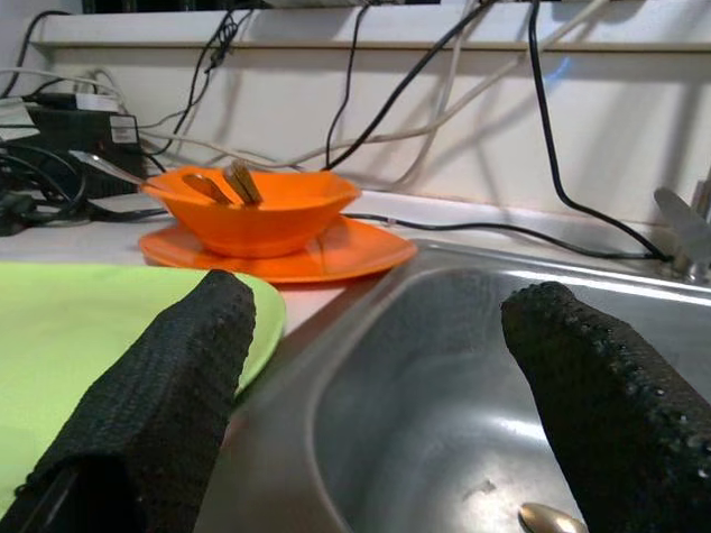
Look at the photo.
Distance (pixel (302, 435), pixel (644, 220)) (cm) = 44
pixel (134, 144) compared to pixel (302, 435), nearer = pixel (302, 435)
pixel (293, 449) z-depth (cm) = 17
